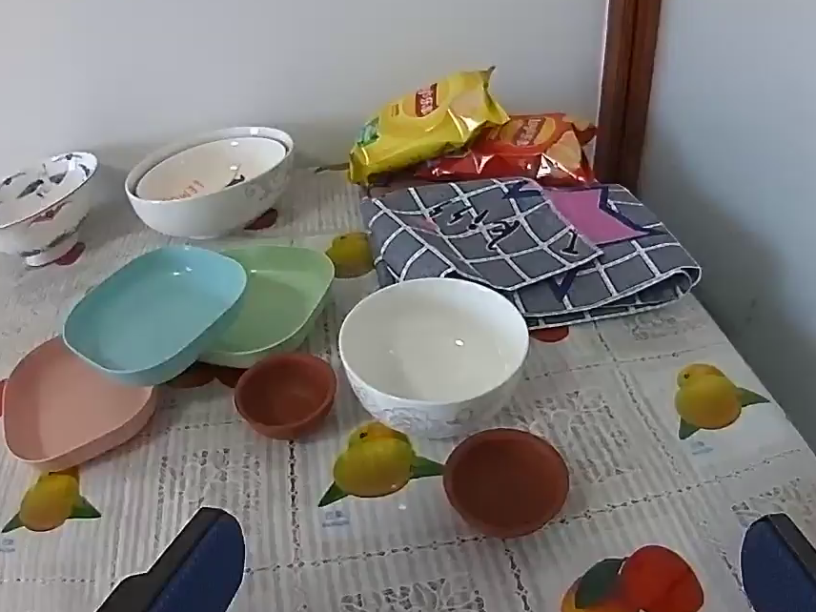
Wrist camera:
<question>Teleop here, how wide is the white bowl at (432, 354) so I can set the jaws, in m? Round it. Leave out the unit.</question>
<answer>0.12</answer>
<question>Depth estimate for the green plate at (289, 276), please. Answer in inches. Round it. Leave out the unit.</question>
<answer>20</answer>
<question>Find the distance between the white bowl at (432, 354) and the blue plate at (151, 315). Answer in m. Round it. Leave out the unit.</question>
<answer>0.24</answer>
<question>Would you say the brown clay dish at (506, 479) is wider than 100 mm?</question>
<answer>No</answer>
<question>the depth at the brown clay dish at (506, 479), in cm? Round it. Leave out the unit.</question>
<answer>34</answer>
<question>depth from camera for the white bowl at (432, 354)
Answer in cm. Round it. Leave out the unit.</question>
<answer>42</answer>
